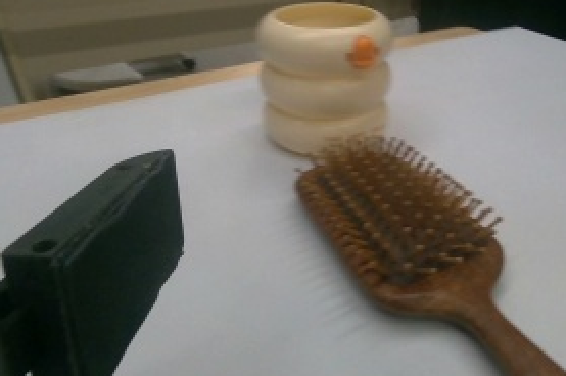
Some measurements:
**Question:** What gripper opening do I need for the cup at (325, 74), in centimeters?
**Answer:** Looks like 9.5 cm.

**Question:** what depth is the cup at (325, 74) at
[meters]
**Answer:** It's about 0.305 m away.

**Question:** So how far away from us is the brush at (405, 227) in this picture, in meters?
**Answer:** Close to 0.232 m.

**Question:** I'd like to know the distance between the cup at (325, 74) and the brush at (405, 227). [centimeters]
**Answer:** About 12.4 cm, straight-line.

